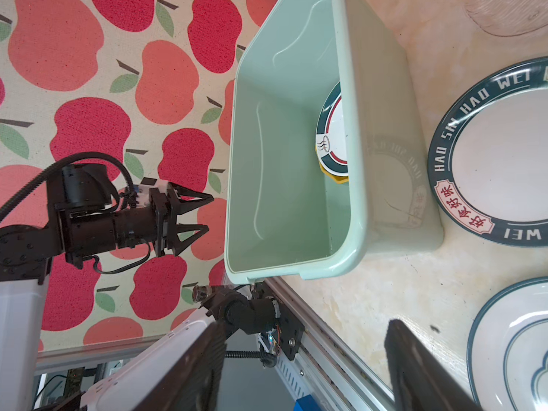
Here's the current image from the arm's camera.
1. Give me the range from the camera to the surface at (514, 40). [centimeters]
Depth: 24.5 centimetres.
2. Compute the depth of the surface at (491, 391) in camera coordinates. [centimeters]
It's 22.9 centimetres away.
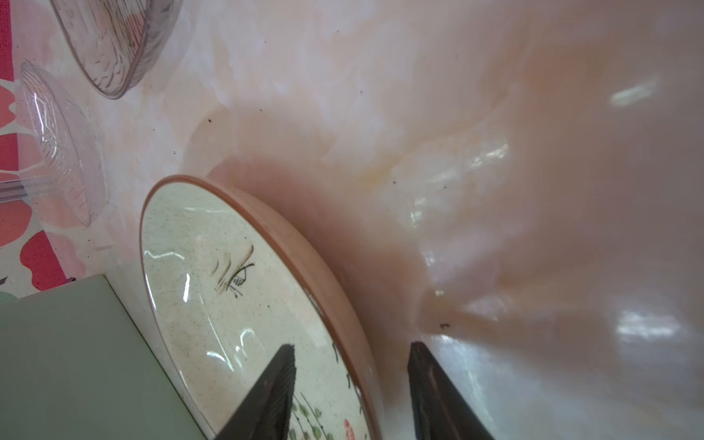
3. Give me the range from the camera to the surface at (172, 263). [centimeters]
Depth: 17.4 centimetres.
4. Compute the depth of the surface at (312, 386) in camera coordinates. [centimeters]
It's 15.5 centimetres away.
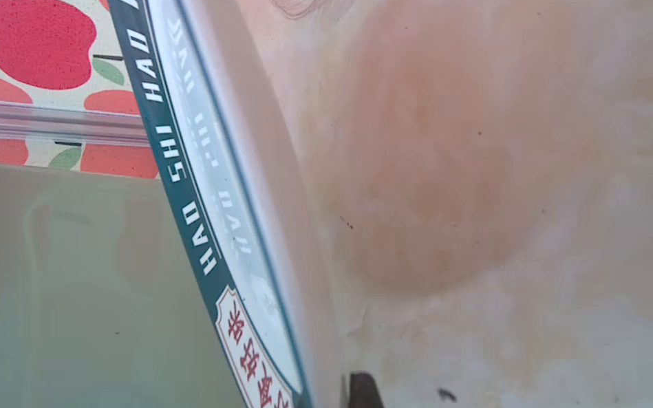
5. Give me the range from the camera to the surface at (493, 335). [centimeters]
Depth: 16.5 centimetres.
6. Compute the depth of the surface at (196, 177) in camera coordinates. [centimeters]
It's 16.5 centimetres away.
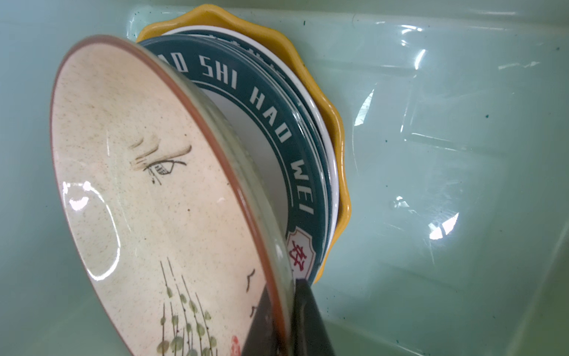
7. Give me the range from the camera to the surface at (177, 261). [centimeters]
Depth: 15.9 centimetres.
8. Compute the depth of the surface at (535, 185) in camera coordinates. [centimeters]
It's 13.2 centimetres away.
